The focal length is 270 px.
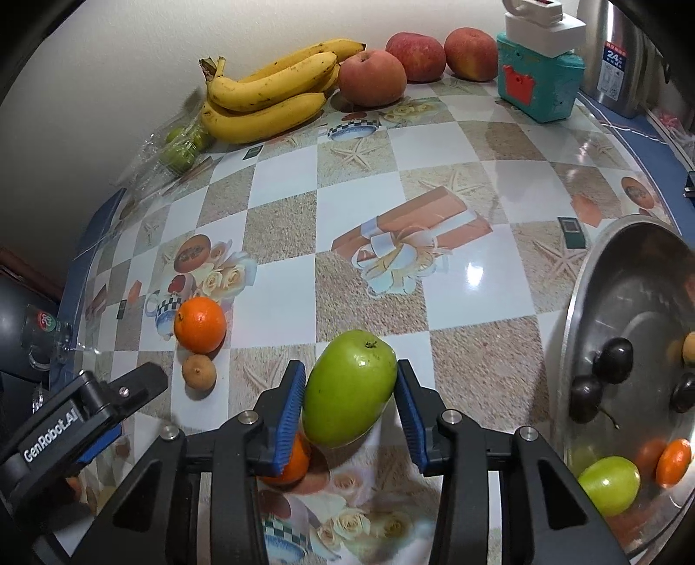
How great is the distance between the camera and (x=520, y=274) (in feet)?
0.445

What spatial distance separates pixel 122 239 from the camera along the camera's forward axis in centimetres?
29.4

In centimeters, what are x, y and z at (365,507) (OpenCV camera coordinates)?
(1.1, 11.7, 11.5)

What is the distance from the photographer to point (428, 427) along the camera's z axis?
0.073 metres

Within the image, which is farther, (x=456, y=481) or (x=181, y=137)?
(x=181, y=137)

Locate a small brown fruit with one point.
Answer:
(199,372)

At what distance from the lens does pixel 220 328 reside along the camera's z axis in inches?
6.56

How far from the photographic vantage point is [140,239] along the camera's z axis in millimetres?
270

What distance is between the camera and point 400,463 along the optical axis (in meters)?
0.121

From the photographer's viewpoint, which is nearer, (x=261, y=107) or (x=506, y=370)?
(x=506, y=370)

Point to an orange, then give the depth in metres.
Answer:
[200, 325], 0.155 metres

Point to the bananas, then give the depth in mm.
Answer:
[269,98], 219 mm

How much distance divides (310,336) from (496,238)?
133 millimetres

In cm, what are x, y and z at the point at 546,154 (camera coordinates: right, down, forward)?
(17.3, -12.4, 15.6)

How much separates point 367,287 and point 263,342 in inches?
3.01

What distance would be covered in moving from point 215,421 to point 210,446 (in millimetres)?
111

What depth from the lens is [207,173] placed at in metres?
0.268

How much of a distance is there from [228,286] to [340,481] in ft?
0.521

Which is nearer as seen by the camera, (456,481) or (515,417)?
(456,481)

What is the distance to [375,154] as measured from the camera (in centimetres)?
19.8
